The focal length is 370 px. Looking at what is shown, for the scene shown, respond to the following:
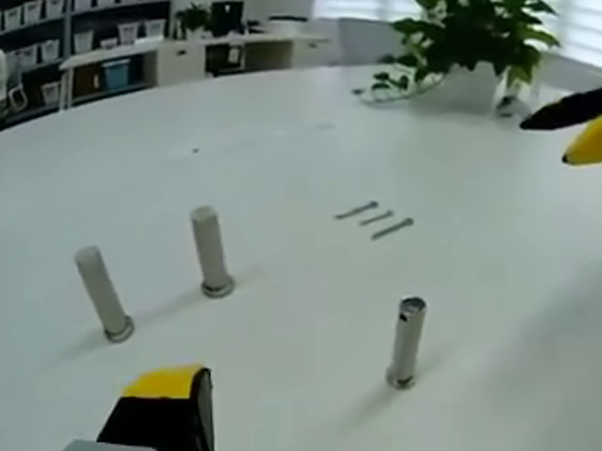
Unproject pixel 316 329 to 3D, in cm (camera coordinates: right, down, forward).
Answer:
(0.8, 7.0, 24.7)

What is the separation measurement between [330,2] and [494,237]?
407.9cm

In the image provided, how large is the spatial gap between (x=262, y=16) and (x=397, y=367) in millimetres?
5590

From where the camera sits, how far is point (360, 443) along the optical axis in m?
0.17

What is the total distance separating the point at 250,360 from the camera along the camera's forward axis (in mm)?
225

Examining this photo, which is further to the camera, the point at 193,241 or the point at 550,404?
the point at 193,241

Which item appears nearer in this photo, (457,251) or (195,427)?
(195,427)

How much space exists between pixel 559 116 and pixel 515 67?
0.73m

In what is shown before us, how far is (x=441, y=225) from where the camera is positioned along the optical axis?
35.4 centimetres

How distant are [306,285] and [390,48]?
139.5 cm

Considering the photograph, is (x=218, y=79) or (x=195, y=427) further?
(x=218, y=79)

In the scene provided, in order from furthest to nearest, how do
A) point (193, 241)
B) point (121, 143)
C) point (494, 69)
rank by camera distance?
point (494, 69)
point (121, 143)
point (193, 241)

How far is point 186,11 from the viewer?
2781 millimetres

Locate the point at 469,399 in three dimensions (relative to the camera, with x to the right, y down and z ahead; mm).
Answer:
(93, 105, 187)

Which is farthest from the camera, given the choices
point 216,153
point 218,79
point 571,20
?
point 571,20

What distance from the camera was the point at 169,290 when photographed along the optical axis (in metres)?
0.28

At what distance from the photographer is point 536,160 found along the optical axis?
52.4 centimetres

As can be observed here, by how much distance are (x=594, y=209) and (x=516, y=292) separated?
9.82 inches

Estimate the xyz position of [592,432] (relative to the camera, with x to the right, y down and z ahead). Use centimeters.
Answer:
(16.0, 13.0, 14.6)

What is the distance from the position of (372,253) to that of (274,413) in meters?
0.17

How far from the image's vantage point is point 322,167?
475 mm

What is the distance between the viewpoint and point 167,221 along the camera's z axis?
14.42 inches

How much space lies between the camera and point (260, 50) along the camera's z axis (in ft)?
11.06
